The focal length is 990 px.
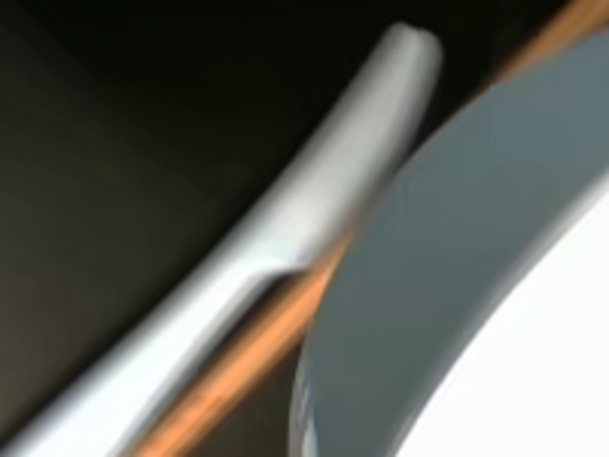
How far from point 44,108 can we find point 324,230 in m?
0.077

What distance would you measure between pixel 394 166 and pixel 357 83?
24 millimetres

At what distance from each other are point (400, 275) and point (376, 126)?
171mm

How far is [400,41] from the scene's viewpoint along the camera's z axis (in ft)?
0.878

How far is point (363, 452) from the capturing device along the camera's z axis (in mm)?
76

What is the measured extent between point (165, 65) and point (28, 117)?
0.035 meters

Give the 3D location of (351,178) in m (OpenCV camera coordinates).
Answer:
(0.012, -0.013, 0.258)

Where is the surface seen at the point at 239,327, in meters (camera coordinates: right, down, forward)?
(-0.016, 0.024, 0.244)

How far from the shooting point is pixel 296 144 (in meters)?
0.255

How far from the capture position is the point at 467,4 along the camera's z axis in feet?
0.920

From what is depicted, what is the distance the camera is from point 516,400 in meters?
0.128

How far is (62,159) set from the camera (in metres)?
0.222

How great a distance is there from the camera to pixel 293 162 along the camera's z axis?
0.833 ft

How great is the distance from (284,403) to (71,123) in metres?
0.092

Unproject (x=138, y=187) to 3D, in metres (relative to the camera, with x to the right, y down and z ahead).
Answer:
(-0.039, -0.010, 0.233)

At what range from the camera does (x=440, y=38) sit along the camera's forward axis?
10.86 inches

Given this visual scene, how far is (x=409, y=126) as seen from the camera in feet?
0.883
